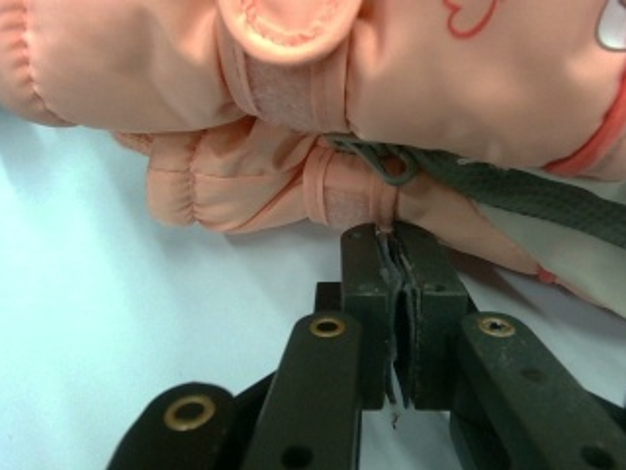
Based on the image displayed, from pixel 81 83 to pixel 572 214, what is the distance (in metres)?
0.107

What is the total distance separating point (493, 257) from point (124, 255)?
111 mm

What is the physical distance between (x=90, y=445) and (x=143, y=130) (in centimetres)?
8.2

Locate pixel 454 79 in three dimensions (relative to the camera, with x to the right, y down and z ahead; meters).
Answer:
(0.025, -0.027, 0.072)

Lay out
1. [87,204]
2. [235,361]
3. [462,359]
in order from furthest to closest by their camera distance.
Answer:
[87,204] > [235,361] > [462,359]

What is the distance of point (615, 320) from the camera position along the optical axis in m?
0.090

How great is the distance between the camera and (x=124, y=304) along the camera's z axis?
132 mm

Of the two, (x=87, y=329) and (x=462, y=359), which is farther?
(x=87, y=329)

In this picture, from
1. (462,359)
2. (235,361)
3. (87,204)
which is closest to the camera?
(462,359)

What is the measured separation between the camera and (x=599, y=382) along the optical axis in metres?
0.089

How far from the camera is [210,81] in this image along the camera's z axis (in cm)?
8.7

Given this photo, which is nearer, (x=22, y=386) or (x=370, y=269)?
(x=370, y=269)

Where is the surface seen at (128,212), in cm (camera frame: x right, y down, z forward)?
(-6.2, -0.8, 14.9)

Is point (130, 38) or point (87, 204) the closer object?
point (130, 38)

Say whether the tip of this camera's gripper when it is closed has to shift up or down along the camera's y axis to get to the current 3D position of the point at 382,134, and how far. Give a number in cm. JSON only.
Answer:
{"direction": "up", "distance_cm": 2.7}

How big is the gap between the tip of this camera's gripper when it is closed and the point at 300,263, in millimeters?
22

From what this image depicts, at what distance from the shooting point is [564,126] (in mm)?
72

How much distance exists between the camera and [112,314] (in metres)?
0.131

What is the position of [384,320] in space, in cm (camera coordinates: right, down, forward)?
(1.3, 1.5, 7.3)

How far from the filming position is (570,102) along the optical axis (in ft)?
0.228

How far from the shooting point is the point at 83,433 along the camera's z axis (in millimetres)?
116

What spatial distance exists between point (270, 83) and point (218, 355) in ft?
0.242

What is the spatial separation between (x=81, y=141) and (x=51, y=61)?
0.286 feet

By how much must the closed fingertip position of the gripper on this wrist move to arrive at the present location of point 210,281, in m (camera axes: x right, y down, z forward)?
(-0.049, 0.007, 0.019)

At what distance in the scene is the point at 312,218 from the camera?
0.366 feet

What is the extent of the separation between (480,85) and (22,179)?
6.53 inches

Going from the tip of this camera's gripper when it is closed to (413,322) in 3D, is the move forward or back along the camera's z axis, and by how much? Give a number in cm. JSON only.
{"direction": "back", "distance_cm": 3.8}
